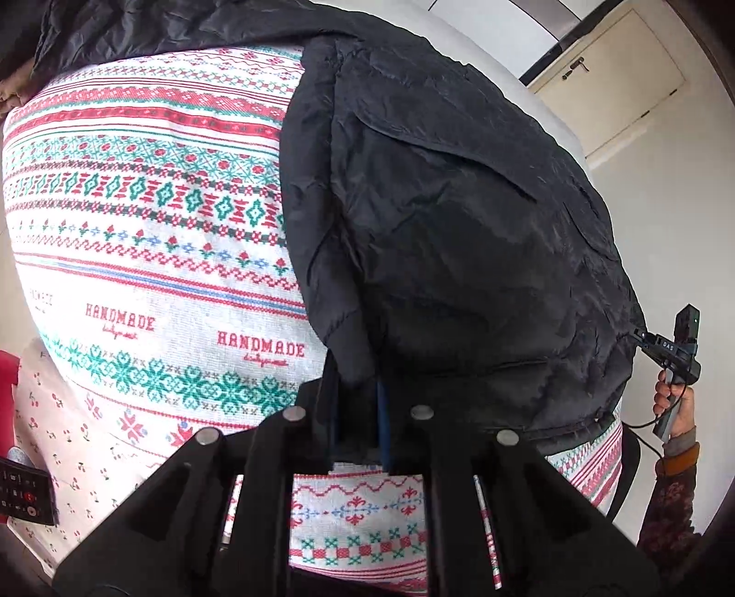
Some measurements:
Query: Between the point at x=158, y=230 and the point at x=257, y=118, how far is it in cm?
Result: Approximately 11.0 centimeters.
Query: Point to a red-and-green patterned blanket.
Result: x=152, y=221
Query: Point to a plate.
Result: I'd need a view that shows the plate, and this one doesn't.
Query: Any idea how far the point at x=335, y=318 is from the point at x=273, y=225 in cm?
Result: About 6.4 centimeters, straight-line.
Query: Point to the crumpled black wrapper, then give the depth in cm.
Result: I can't find the crumpled black wrapper in this picture.
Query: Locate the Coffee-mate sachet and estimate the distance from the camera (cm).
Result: I can't answer that: there isn't a Coffee-mate sachet in the photo.
